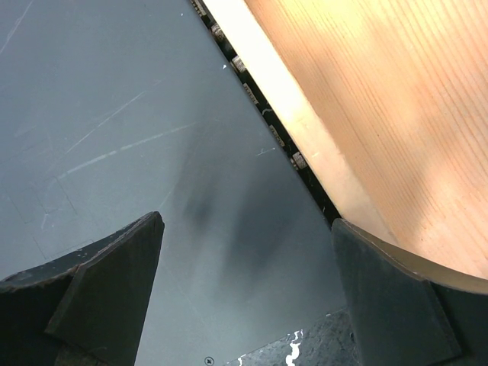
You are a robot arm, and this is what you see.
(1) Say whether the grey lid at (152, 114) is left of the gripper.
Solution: yes
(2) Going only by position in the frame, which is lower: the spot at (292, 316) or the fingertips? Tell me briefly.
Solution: The spot at (292, 316) is lower in the frame.
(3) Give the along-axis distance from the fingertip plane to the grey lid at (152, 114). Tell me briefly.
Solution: About 0.054 m along the axis.
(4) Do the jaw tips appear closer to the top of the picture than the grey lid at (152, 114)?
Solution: No.
